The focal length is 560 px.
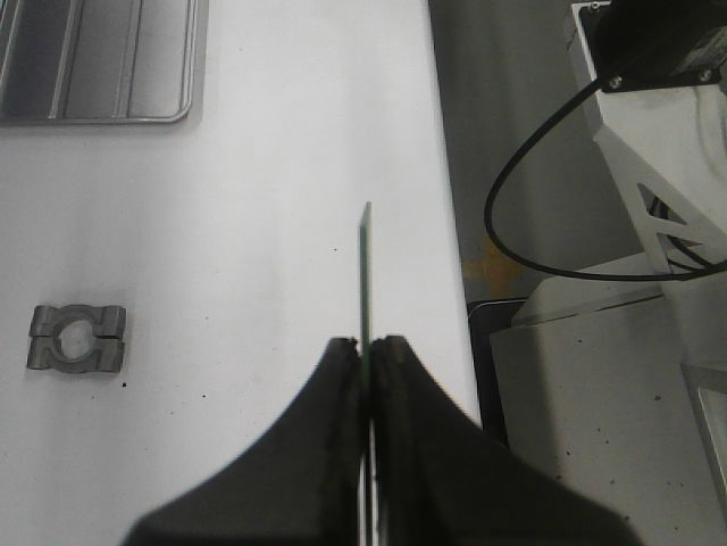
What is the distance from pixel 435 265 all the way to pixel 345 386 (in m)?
0.275

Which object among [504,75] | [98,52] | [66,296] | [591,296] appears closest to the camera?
[66,296]

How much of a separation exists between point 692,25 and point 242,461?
1.313 feet

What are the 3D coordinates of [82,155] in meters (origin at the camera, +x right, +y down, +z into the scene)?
(-0.195, -0.064, 0.388)

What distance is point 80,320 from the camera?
34.1cm

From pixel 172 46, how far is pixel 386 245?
223 millimetres

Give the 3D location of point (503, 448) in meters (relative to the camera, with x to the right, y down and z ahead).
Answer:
(0.019, 0.028, 0.077)

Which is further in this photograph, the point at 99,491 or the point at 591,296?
the point at 591,296

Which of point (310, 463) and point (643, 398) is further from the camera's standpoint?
point (643, 398)

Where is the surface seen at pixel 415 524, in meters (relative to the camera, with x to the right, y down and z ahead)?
(0.006, 0.034, 0.069)

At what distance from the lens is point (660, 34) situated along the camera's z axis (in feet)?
1.223

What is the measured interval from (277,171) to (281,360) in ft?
0.432

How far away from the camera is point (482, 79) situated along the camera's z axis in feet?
4.362

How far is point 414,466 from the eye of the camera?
0.243 feet

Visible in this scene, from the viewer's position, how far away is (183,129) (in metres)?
0.399

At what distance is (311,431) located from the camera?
0.082 m

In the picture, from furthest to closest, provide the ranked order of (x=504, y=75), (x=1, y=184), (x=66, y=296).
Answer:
(x=504, y=75)
(x=1, y=184)
(x=66, y=296)

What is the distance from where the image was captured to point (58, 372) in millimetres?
337

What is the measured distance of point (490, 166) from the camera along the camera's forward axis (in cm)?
125.2

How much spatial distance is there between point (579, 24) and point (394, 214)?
210mm

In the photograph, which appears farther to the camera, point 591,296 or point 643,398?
point 591,296

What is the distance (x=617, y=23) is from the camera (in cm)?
40.6

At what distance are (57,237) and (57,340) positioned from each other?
7.1 centimetres
